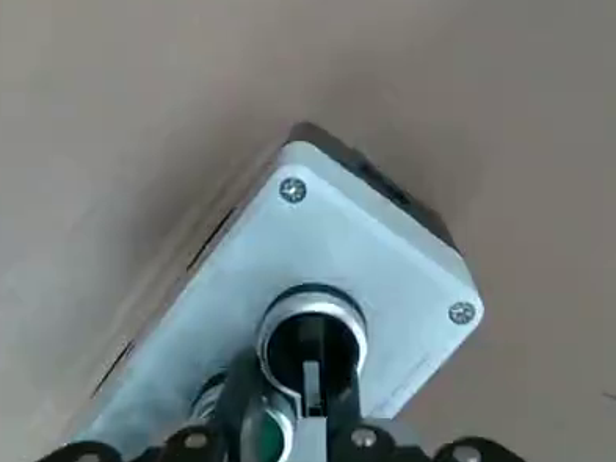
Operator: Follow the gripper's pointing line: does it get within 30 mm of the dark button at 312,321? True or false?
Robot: true
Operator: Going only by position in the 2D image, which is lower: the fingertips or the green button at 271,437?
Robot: the green button at 271,437
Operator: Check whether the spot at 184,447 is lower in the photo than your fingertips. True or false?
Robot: true
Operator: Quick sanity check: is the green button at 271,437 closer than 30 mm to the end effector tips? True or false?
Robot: true
